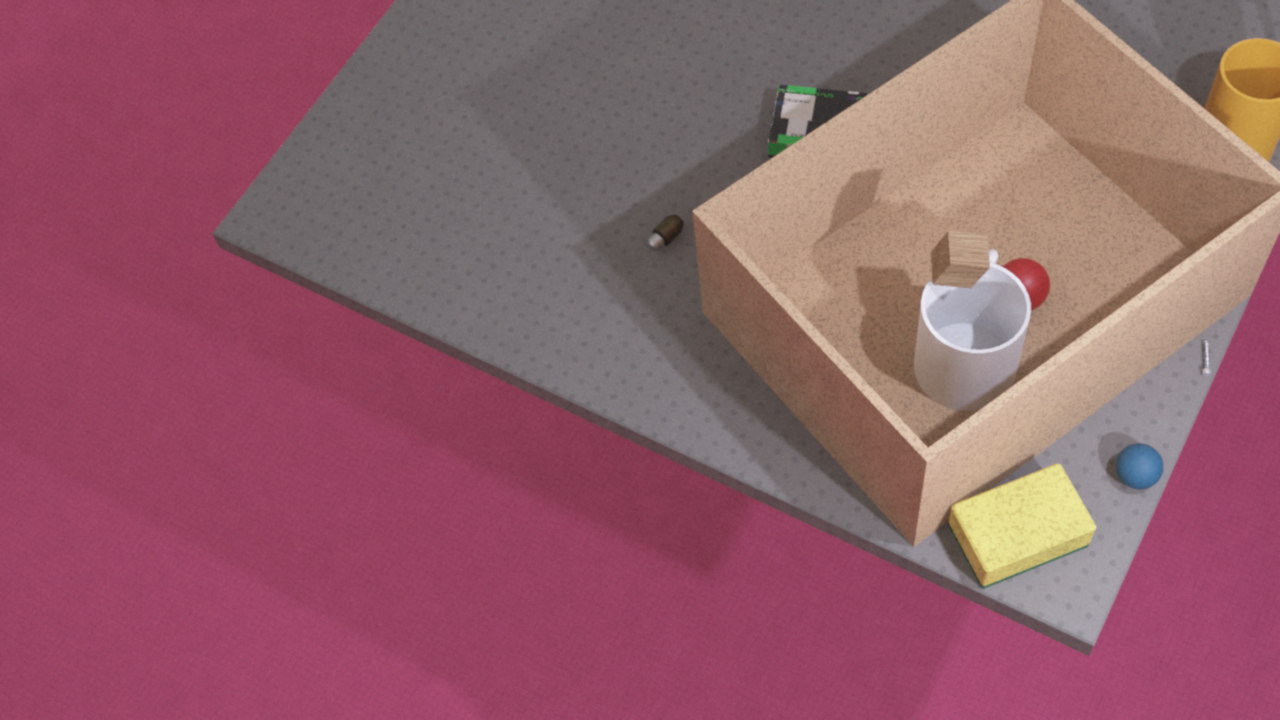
depth from camera for pixel [516, 639]
Approx. 2.35 meters
depth from camera for the mug at pixel [973, 328]
Approx. 1.49 meters
depth from camera for the ball at pixel [1139, 466]
Approx. 1.37 meters
depth from camera for the plug at pixel [665, 232]
Approx. 1.55 meters
depth from camera for the sponge at pixel [1021, 525]
Approx. 1.35 meters
depth from camera for pixel [821, 170]
Approx. 1.45 meters
